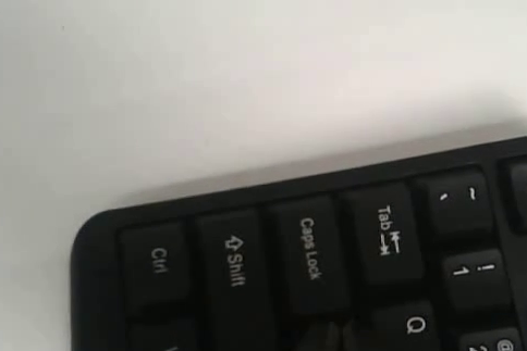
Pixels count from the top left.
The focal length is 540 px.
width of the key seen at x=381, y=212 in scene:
1.5 cm
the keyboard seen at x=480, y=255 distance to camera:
13.0 cm
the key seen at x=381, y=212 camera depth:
13.2 cm
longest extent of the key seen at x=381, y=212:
2.4 cm
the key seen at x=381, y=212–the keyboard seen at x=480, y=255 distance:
2.6 cm
